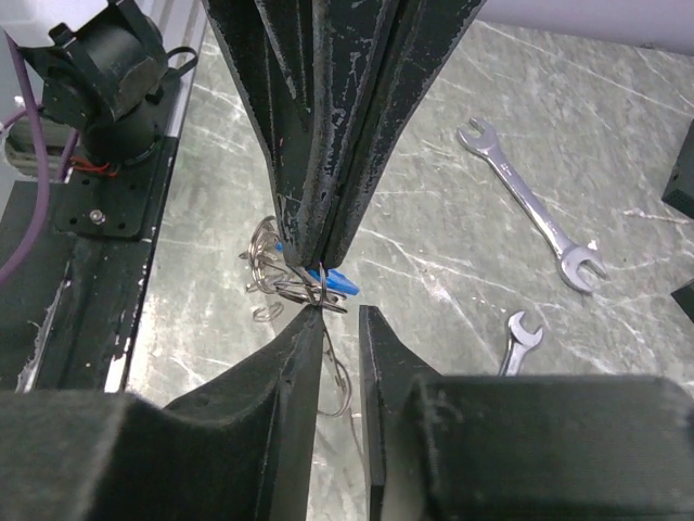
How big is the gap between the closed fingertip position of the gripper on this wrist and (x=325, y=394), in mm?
257

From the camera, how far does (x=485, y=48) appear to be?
0.59 m

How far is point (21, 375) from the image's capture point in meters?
0.36

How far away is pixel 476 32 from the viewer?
1.977ft

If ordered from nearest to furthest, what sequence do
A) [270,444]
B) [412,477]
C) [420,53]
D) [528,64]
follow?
[412,477], [270,444], [420,53], [528,64]

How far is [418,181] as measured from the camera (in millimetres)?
491

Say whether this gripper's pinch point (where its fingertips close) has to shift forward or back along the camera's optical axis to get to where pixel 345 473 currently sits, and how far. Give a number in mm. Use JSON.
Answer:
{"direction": "forward", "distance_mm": 217}

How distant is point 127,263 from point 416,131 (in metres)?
0.32

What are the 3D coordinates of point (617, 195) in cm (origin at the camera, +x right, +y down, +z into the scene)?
(30.7, -7.3, 52.2)

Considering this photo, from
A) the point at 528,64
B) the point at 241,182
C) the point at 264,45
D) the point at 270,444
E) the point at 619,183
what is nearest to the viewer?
the point at 270,444

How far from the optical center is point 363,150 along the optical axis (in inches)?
3.85

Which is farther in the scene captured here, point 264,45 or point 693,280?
point 693,280

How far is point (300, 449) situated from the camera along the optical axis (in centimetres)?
9.6

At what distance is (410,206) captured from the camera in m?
0.48

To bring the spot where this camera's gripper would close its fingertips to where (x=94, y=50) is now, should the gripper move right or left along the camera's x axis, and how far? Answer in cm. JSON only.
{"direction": "left", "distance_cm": 17.1}

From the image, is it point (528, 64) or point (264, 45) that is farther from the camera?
point (528, 64)

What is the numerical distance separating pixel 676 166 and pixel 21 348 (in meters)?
0.69

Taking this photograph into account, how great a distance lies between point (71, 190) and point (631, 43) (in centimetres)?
74.8

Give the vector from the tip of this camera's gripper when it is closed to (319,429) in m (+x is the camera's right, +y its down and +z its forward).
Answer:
(-0.020, 0.117, 0.227)

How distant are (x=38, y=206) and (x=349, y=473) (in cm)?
30.5

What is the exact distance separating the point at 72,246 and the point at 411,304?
0.30 m

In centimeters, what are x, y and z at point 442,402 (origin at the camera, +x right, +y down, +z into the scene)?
(0.7, 1.0, 3.3)

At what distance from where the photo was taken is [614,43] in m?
0.64

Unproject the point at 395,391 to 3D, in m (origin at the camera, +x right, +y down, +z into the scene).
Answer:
(0.008, 0.022, 0.077)

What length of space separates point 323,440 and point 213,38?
44.5 centimetres

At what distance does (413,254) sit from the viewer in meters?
0.45

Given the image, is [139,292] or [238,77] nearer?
[238,77]
